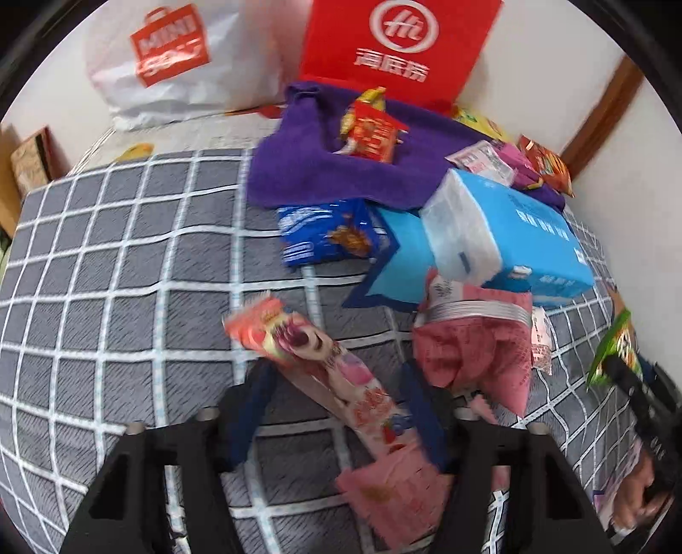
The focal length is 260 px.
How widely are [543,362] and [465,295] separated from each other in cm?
9.5

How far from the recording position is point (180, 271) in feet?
0.434

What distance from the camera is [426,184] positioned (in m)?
0.176

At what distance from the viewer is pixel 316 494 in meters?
0.092

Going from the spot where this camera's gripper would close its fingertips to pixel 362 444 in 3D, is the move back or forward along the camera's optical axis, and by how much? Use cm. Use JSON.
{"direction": "back", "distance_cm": 2.0}

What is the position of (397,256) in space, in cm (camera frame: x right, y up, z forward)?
(4.2, 2.7, 17.2)

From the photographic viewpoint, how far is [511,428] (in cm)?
6.5

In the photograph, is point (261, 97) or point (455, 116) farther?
point (455, 116)

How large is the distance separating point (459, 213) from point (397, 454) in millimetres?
144

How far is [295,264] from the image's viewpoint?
150 millimetres

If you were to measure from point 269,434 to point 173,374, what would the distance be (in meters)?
0.055

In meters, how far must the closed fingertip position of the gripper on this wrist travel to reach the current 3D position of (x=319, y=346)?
0.024

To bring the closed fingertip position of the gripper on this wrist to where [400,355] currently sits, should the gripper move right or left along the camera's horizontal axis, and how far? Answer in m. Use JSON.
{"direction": "right", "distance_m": 0.035}

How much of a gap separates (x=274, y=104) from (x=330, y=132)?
0.392ft

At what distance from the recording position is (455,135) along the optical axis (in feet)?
1.008

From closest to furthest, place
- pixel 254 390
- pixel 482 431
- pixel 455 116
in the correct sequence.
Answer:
pixel 482 431
pixel 254 390
pixel 455 116

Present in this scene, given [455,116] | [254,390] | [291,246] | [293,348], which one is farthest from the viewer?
[455,116]

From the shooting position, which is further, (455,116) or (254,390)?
(455,116)

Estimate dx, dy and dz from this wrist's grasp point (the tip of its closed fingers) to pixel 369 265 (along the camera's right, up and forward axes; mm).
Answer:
(22, 54, 32)

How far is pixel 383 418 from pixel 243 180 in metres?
0.179

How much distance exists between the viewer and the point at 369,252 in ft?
0.525

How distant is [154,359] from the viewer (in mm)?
107

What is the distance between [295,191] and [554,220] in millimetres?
217

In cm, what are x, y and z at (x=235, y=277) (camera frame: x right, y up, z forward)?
(-5.6, 1.1, 14.1)

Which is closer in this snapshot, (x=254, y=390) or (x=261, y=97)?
(x=254, y=390)

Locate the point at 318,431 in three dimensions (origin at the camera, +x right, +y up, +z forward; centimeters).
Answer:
(-0.8, -6.3, 11.0)

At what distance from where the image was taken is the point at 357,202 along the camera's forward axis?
0.174 m
